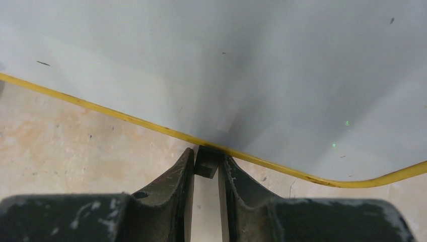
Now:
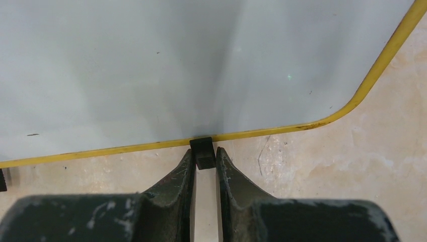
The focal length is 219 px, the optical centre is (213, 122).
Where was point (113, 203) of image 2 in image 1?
on the gripper
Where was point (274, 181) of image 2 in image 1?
hidden
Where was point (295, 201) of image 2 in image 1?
on the gripper
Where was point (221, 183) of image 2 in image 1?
on the gripper
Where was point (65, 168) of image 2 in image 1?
[91, 136]
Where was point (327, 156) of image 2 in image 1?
hidden
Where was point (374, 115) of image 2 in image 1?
[415, 177]
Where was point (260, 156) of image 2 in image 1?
[293, 182]
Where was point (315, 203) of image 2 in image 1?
on the gripper
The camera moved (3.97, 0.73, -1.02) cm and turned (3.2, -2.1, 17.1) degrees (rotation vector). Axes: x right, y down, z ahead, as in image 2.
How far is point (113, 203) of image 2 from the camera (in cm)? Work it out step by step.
In image 1: it moves with the camera, so can't triangulate
Depth by eye ~ 3.3 cm
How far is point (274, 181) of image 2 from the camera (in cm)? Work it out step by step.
In image 1: hidden, so can't triangulate
Depth by eye ~ 16.2 cm
